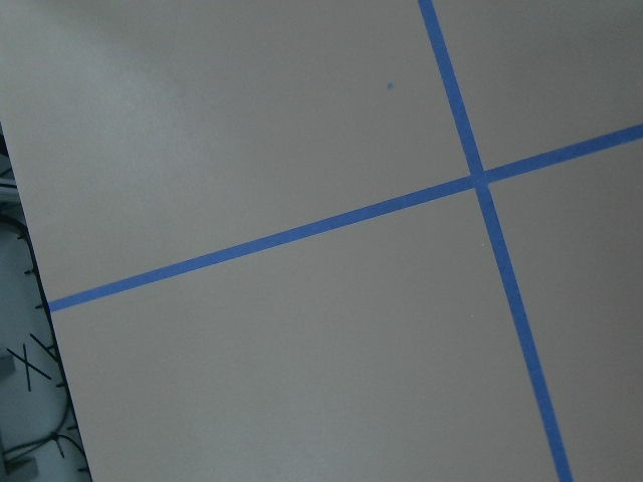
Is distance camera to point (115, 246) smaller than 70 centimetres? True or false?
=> True
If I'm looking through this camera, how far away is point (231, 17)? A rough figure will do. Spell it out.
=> Thirty-nine centimetres
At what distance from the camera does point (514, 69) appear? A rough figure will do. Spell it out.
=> Thirty-six centimetres
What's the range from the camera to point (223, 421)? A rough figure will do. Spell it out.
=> Thirty-nine centimetres
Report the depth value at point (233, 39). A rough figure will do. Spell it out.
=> Thirty-nine centimetres
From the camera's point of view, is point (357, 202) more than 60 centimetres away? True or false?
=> False
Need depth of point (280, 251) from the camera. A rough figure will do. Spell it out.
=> Thirty-eight centimetres
